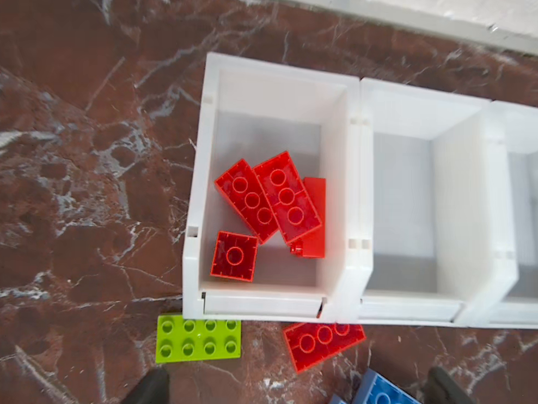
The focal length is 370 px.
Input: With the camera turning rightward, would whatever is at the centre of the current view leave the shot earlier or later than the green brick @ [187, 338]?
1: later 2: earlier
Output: 1
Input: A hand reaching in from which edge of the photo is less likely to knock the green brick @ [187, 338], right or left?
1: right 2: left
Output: 1
